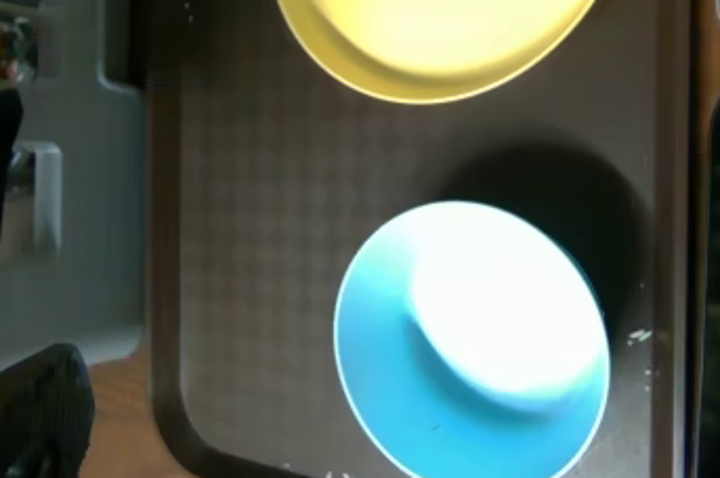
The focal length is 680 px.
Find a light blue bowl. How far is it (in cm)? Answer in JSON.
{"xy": [477, 414], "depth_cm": 31.5}
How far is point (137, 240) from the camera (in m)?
0.423
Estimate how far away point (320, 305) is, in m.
0.363
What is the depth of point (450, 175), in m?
0.328
